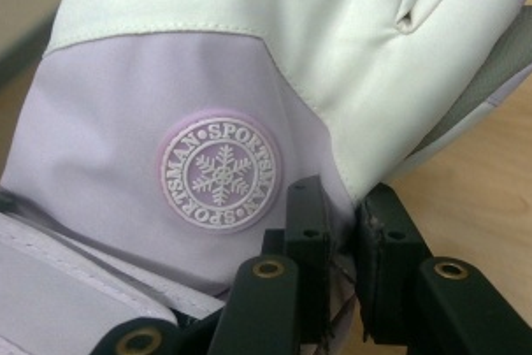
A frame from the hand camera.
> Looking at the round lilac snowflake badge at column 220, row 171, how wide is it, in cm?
2.7 centimetres
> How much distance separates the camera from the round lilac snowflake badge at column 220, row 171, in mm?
89 millimetres
